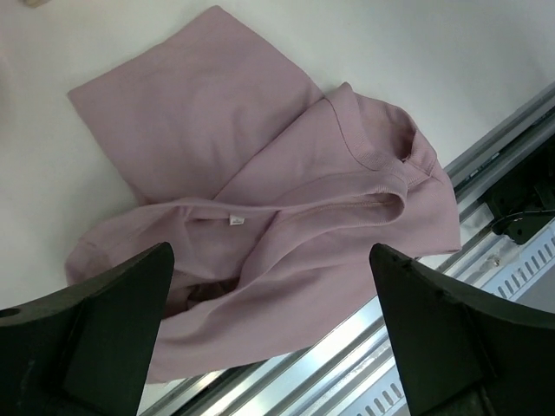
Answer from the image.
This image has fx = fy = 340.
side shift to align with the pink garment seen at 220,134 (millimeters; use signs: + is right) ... -49
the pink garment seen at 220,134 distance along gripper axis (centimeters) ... 15.8
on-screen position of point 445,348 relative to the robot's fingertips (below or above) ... below
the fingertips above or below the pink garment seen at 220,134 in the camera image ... below
